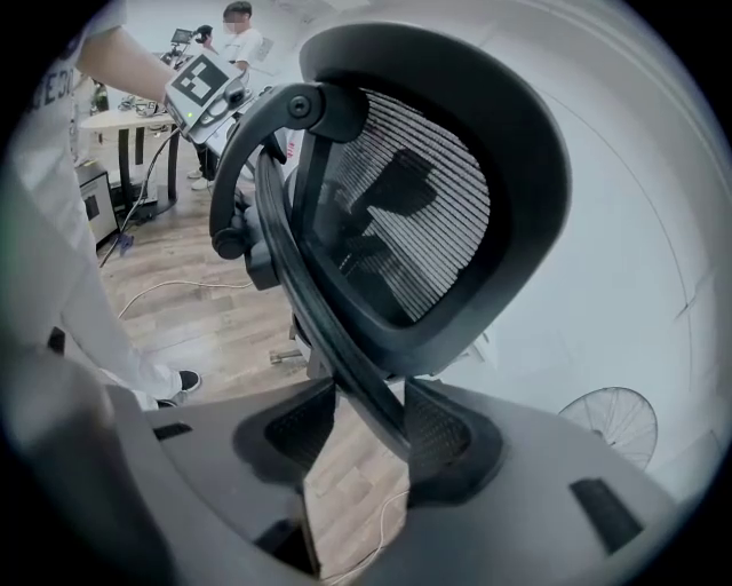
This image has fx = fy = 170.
how far apart the spot at (219, 331) and the spot at (236, 327)
(in inches) Answer in JSON.
=> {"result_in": 3.9}
What's the distance to the spot at (257, 299) from the camera position, in inches? Answer in JSON.
=> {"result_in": 40.3}
Say the depth of the spot at (511, 306). (in inches) Answer in JSON.
=> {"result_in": 37.4}
Range to the spot at (229, 207), in inches? Answer in JSON.
=> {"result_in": 8.8}
In the actual world, the spot at (229, 207) is how far from the spot at (244, 246), in inches? Answer in JSON.
=> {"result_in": 3.0}
If I'm looking through this camera, how far away is the spot at (244, 246), in inches? Answer in JSON.
=> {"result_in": 10.9}
